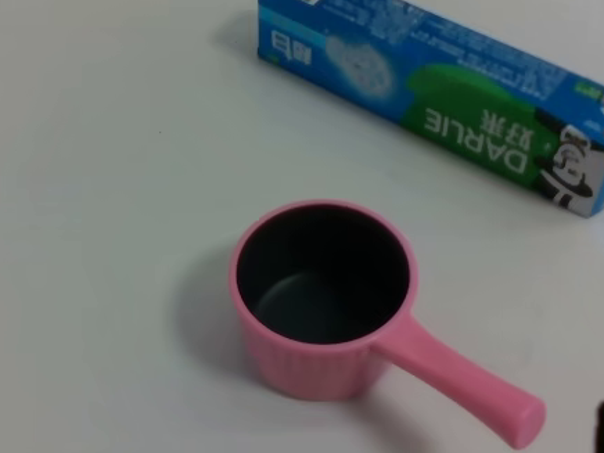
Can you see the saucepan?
Yes.

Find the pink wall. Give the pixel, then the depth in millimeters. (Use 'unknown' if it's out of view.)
unknown

